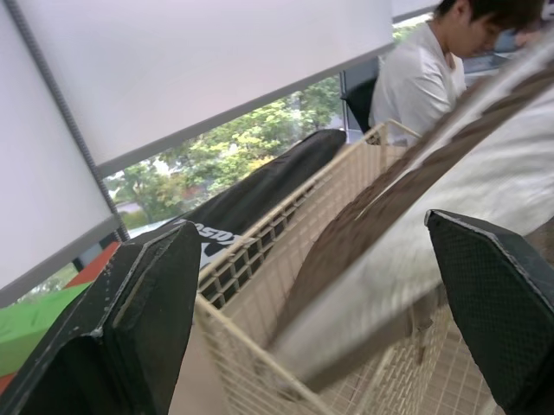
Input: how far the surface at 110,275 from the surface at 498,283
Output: 7.9 cm
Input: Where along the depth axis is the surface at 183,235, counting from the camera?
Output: 8.8 cm
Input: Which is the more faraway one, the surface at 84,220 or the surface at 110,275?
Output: the surface at 84,220
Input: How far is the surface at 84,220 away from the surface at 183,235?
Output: 72.2 cm
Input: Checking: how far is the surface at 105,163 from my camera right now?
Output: 74.2 cm
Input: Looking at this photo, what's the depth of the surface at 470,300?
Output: 8.2 cm
